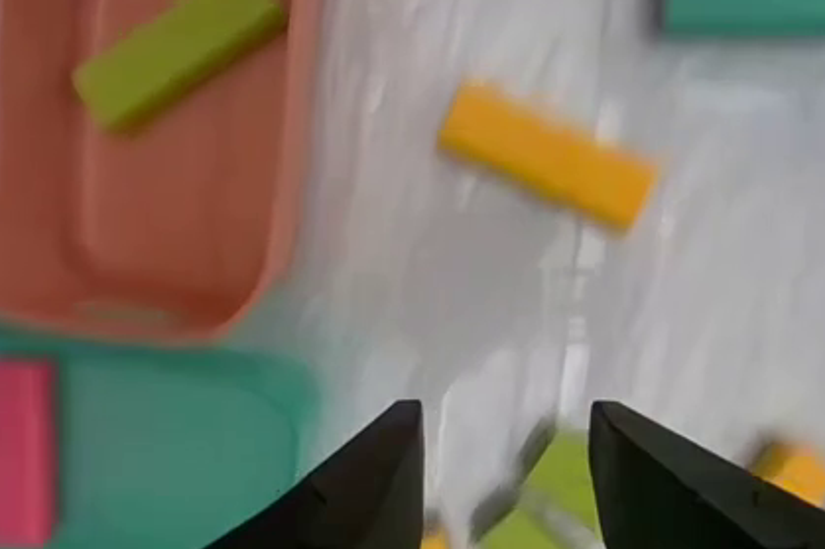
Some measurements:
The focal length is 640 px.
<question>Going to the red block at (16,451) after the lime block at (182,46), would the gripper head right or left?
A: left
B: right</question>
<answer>A: left</answer>
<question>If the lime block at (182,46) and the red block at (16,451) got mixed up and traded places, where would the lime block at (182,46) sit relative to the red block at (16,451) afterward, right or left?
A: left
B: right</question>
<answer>A: left</answer>
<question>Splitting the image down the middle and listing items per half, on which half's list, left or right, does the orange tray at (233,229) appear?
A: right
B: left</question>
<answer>B: left</answer>
